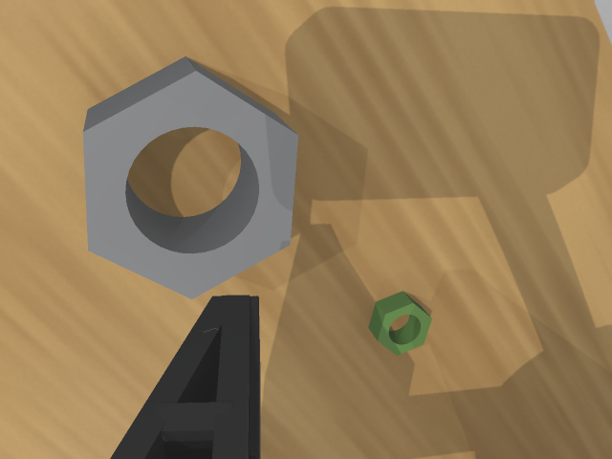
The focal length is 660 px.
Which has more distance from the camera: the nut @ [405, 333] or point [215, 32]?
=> nut @ [405, 333]
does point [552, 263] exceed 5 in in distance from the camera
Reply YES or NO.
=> YES
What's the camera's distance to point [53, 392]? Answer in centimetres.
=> 15.1
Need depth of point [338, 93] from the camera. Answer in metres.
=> 0.143
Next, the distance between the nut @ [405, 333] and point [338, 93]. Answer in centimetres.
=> 6.4
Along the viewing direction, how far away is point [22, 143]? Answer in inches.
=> 5.1
